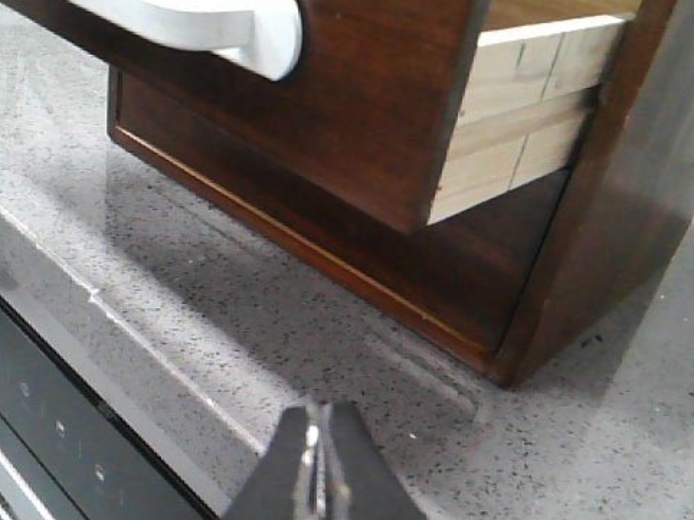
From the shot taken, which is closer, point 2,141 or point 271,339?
point 271,339

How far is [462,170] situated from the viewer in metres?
0.234

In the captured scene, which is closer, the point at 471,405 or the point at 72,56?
the point at 471,405

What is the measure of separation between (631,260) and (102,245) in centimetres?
30.6

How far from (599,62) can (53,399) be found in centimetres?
37.9

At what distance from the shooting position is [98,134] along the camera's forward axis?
526mm

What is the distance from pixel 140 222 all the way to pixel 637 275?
31.2cm

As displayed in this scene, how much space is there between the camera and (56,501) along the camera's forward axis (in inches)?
19.51

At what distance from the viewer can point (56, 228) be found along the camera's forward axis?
0.405 metres

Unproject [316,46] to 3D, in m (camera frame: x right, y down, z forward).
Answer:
(-0.010, -0.069, 0.230)

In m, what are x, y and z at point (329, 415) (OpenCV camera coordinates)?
(-0.003, 0.024, 0.108)

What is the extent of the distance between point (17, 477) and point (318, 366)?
0.335m

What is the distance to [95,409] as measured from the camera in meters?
0.416

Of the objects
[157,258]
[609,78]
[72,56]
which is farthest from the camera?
[72,56]

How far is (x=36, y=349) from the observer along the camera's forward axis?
0.455m

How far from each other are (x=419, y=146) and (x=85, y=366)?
0.883 ft

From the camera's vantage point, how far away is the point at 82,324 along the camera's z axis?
1.219 ft

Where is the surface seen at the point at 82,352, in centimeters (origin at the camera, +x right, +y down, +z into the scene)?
(-14.8, 5.2, 39.1)

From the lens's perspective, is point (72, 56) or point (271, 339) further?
point (72, 56)

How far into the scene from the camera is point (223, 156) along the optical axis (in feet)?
1.447

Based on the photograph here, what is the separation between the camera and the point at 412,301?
0.373 m

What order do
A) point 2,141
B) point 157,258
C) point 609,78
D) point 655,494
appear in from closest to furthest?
point 609,78, point 655,494, point 157,258, point 2,141
